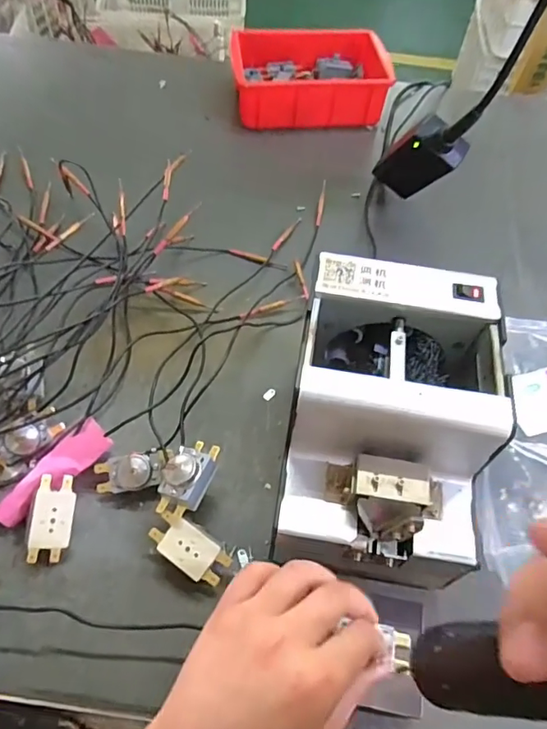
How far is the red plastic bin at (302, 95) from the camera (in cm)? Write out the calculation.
Edge pixels: (233, 79), (395, 79)
True size: about 21.8 cm
Size in pixels = 395 - 233 = 162 px
Focal length: about 510 px
Distance from the camera = focal length * true size / size in pixels = 510 * 21.8 / 162 = 68.6 cm
